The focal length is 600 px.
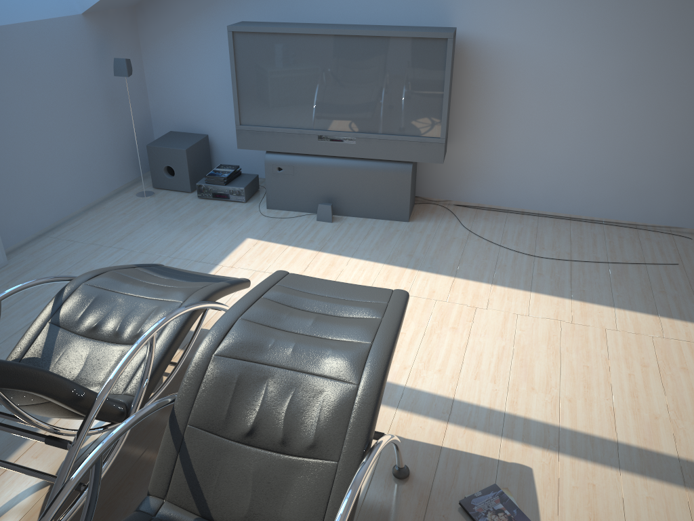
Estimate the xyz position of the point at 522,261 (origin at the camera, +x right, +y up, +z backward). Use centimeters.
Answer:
(125, -1, -426)

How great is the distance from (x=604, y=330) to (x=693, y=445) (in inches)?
35.9

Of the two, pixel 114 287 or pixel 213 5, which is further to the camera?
pixel 213 5

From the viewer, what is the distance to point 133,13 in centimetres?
527

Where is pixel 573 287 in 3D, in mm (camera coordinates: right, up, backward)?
(1485, -180, -3936)

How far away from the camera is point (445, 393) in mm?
3011

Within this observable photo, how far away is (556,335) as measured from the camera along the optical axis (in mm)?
3459

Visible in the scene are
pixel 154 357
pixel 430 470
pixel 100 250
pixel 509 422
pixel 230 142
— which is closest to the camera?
pixel 154 357

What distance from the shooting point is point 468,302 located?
378 centimetres

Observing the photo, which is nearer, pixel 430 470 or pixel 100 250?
pixel 430 470

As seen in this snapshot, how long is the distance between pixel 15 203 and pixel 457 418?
3487mm

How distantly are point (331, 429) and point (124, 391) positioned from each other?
3.15 feet

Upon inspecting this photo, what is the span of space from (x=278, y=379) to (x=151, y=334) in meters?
0.56

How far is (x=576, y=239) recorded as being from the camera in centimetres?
459

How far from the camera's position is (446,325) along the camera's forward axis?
3.55 m

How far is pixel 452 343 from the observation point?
11.1ft

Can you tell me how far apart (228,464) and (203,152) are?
3.98 meters

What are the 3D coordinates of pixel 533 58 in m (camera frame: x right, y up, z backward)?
(1.39, 1.50, -4.47)

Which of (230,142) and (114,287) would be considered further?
(230,142)

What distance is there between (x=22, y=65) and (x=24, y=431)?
10.4 ft

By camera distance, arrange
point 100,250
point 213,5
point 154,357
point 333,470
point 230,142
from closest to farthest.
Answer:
point 333,470
point 154,357
point 100,250
point 213,5
point 230,142

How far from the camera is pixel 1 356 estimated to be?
3.28 meters

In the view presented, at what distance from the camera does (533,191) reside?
4914mm
